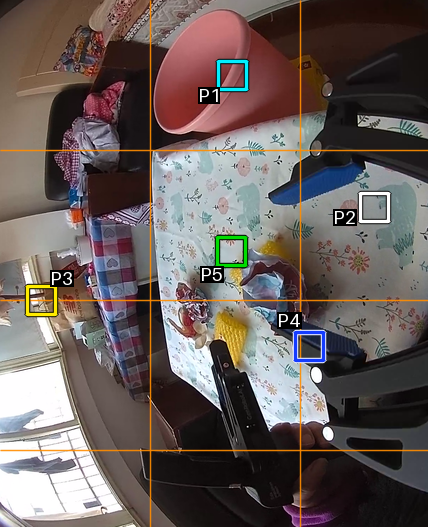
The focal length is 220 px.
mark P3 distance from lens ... 53.4 inches
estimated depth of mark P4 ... 3.2 inches
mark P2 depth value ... 5.4 inches
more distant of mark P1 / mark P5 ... mark P5
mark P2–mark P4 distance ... 5.2 inches
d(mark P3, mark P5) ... 72.4 inches
